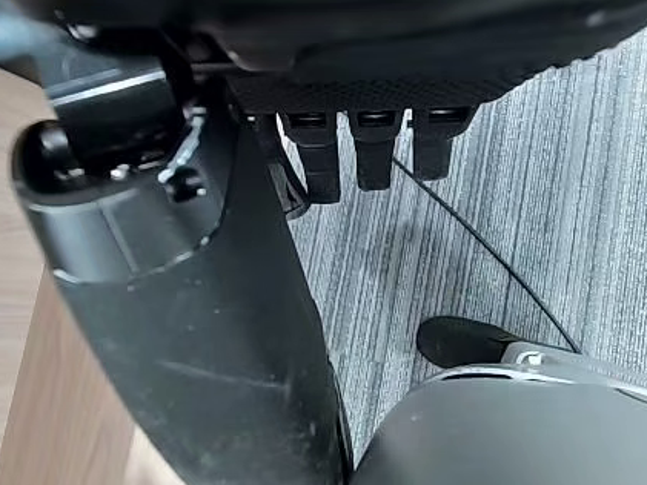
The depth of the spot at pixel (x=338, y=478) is 11 cm.
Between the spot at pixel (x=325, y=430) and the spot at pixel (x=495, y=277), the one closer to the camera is the spot at pixel (x=325, y=430).
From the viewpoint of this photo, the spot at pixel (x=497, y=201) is 58 cm away.
